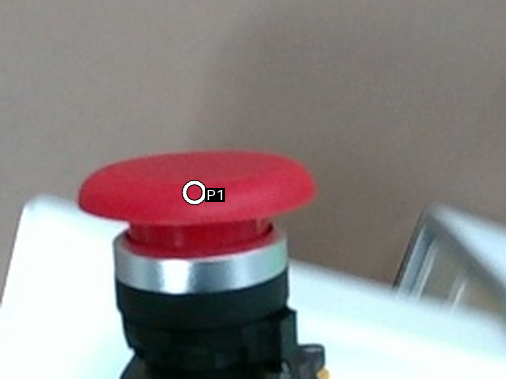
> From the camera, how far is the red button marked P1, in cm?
about 12.8 cm
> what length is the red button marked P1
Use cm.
about 3.7 cm
